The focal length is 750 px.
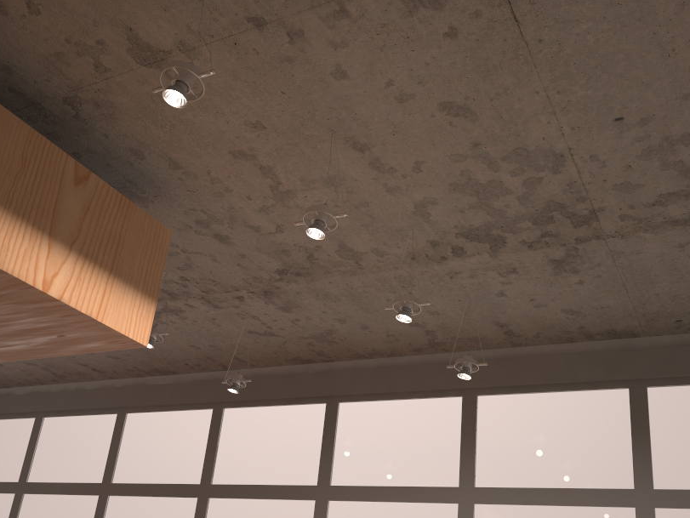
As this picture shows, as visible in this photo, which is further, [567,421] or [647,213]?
[567,421]

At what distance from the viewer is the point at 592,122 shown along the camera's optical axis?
2.83 m

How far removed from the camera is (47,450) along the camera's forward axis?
6464 mm

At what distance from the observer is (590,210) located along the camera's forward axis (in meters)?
3.35

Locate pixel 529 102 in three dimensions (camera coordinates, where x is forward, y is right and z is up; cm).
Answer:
(276, 66, 56)

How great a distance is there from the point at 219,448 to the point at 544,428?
2.45 meters

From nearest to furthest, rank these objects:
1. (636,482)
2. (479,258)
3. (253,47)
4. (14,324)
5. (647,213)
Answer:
(253,47) → (14,324) → (647,213) → (479,258) → (636,482)

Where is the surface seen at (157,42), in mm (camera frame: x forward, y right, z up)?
(2669, -656, 755)

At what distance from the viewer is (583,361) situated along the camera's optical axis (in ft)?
15.0

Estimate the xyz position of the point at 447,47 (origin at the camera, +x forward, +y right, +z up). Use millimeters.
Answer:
(2560, 342, 702)

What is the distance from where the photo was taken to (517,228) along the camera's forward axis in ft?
11.6

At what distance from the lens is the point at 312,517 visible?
4978 millimetres

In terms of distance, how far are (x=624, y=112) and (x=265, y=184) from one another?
1522 millimetres

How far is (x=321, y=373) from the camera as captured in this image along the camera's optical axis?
543 cm

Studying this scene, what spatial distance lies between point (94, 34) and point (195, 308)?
2426 millimetres

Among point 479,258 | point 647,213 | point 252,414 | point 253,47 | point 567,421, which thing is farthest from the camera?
point 252,414

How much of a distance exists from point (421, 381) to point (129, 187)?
2416mm

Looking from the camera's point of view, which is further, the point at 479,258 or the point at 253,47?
the point at 479,258

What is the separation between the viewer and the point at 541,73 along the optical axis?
2.63 meters

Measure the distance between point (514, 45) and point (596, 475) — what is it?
2.76m

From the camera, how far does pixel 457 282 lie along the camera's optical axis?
4.12 m

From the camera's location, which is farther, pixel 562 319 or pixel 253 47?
pixel 562 319

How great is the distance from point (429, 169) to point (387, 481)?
247 cm
